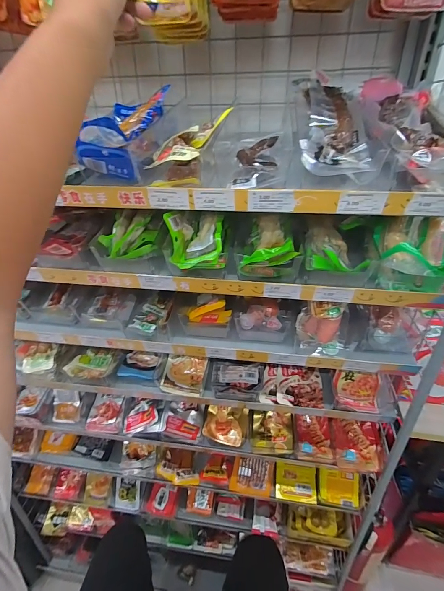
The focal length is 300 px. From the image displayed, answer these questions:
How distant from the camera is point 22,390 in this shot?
726 millimetres

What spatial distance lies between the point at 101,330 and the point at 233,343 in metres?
0.237

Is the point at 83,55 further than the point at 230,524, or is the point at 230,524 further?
the point at 230,524

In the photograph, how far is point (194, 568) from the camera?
3.273ft

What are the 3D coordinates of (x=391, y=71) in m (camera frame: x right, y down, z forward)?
(0.312, -0.411, 0.553)

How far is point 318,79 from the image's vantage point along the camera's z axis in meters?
0.501

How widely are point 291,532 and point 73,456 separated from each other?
1.935 ft

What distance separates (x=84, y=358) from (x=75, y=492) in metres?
0.526

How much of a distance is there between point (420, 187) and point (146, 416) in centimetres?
62.0

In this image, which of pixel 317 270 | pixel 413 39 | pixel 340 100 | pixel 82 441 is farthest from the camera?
pixel 82 441

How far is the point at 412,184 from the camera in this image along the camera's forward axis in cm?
36.5

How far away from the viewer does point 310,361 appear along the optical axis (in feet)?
1.600

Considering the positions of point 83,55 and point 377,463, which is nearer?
point 83,55

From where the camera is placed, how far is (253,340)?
0.518m

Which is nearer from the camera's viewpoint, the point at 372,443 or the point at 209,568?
the point at 372,443

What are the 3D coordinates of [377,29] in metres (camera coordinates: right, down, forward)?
(0.271, -0.466, 0.526)

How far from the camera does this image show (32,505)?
3.151 ft

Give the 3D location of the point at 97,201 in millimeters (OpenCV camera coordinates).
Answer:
(-168, -128, 409)

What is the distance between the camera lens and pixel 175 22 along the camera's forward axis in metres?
0.415

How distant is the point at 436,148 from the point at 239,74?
0.413 meters

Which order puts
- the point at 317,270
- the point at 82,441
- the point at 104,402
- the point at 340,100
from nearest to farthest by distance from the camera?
the point at 317,270 < the point at 340,100 < the point at 104,402 < the point at 82,441

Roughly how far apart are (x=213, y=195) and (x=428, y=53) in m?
0.467

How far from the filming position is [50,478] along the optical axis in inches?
34.87
